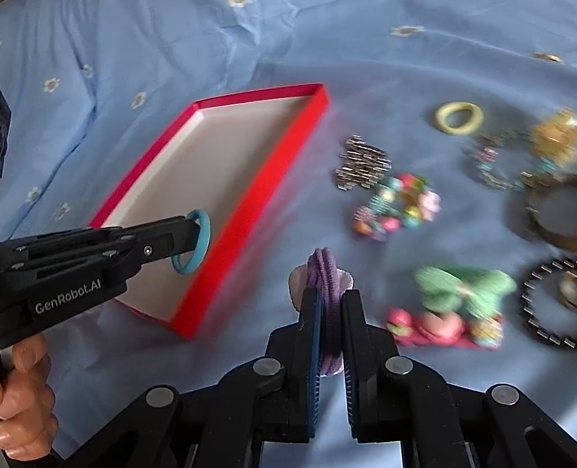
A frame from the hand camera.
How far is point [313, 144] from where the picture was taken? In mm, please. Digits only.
327
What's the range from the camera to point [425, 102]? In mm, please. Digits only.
284
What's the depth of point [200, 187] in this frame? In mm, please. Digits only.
357
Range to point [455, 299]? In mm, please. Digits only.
145
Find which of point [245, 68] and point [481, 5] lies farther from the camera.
point [245, 68]
